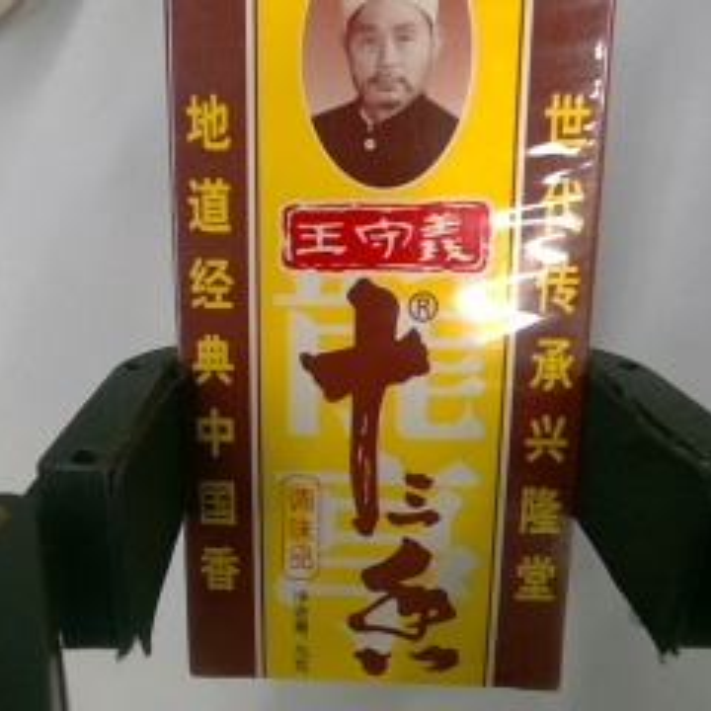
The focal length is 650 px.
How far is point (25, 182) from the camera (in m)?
0.18
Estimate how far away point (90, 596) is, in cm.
6.6
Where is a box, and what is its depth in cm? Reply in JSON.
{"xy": [389, 122], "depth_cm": 7.6}
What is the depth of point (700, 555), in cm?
6.5
